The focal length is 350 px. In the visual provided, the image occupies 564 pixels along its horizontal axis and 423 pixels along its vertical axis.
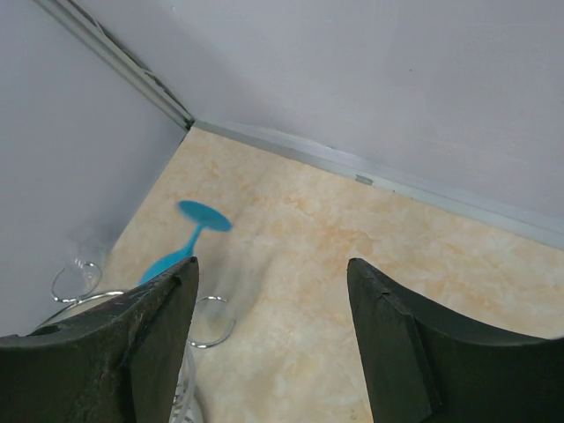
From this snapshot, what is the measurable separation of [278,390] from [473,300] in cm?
25.3

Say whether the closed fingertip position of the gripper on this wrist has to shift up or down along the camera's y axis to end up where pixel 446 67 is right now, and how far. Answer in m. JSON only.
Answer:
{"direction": "up", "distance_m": 0.135}

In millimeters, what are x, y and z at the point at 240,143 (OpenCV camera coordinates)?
(-77, -131, 638)

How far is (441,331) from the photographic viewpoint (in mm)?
71

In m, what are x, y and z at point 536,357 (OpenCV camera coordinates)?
(0.033, 0.018, 0.044)

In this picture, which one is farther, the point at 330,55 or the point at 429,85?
the point at 330,55

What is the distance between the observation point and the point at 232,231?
560 mm

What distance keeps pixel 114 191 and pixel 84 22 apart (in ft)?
1.028

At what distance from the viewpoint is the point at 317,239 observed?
1.592 ft

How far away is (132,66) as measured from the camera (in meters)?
0.642

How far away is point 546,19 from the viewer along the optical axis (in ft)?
0.643

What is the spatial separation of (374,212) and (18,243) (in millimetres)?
628

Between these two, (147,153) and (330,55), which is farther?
(147,153)

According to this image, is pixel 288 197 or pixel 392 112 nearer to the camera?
pixel 392 112

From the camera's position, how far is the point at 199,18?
0.399 metres

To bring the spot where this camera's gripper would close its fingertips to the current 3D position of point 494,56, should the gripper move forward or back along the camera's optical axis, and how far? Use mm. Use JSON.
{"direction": "forward", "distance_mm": 87}

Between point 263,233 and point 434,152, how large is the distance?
0.873ft

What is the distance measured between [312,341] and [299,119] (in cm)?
30.9

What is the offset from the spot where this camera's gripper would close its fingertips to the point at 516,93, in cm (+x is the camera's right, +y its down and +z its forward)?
(18.0, -11.0, 10.6)

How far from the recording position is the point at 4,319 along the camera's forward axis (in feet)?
2.131

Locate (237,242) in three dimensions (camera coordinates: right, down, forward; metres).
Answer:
(-0.070, 0.045, 0.548)

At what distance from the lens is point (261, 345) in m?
0.461

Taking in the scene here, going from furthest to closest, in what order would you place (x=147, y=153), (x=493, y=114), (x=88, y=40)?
1. (x=147, y=153)
2. (x=88, y=40)
3. (x=493, y=114)

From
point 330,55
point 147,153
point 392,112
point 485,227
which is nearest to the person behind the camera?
point 330,55

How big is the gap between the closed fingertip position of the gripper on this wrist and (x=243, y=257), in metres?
0.389

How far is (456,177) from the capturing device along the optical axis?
40.2 cm

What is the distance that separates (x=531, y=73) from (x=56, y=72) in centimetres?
66.4
